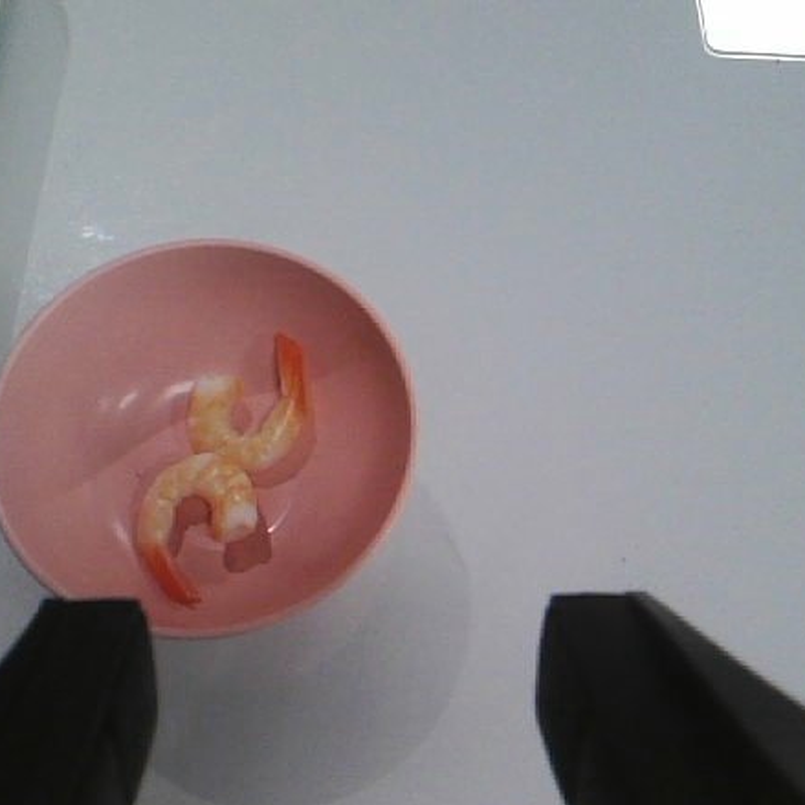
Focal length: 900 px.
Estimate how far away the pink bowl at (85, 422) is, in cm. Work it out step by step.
Real span ≈ 13.3 cm
Edge pixels: (8, 359), (397, 512)
Apparent span = sqrt((397 - 8)^2 + (512 - 359)^2) = 418 px
Distance = focal length * real span / apparent span = 900 * 13.3 / 418 = 28.6 cm
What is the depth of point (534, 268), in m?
0.377
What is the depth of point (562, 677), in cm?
10.3
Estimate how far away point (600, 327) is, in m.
0.366
